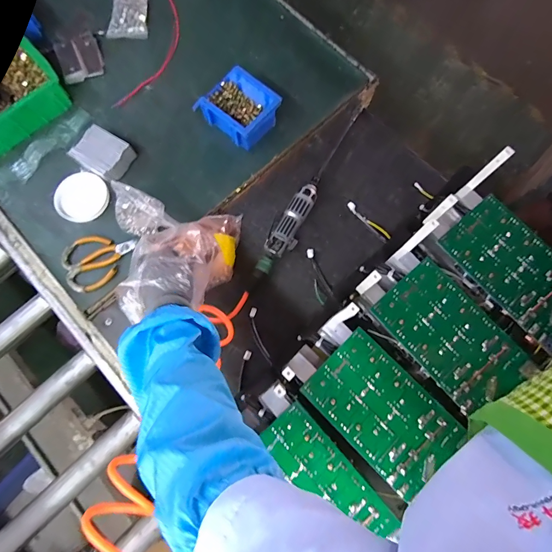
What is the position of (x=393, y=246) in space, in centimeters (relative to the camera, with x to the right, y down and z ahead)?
(21.8, -5.5, 63.4)

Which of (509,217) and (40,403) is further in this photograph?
(40,403)

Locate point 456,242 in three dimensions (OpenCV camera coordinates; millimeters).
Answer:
(275, -51, 521)

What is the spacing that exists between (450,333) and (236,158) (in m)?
0.516

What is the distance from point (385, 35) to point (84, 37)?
1.547 m

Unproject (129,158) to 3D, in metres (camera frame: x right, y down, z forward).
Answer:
(-0.298, -0.238, 0.694)

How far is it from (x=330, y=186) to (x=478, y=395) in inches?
17.11

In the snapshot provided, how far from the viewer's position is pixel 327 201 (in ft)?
2.205

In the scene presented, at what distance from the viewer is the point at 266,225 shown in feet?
2.194

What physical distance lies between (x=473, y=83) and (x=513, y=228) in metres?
1.530

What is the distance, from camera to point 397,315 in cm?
49.9

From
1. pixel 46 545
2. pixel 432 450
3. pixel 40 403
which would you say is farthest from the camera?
pixel 46 545

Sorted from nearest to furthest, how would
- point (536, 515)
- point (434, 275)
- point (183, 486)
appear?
point (536, 515) < point (183, 486) < point (434, 275)

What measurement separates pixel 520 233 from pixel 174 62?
29.99 inches

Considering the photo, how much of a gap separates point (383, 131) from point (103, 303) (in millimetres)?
650

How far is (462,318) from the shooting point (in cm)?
49.5

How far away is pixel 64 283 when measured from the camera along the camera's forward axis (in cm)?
62.4

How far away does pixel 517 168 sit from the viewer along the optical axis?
62.38 inches

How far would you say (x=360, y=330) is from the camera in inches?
19.19

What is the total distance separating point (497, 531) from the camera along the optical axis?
17.1cm

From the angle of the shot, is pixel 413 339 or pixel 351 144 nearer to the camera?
pixel 413 339

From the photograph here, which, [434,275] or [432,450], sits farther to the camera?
[434,275]

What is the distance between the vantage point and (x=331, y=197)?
67.6 cm
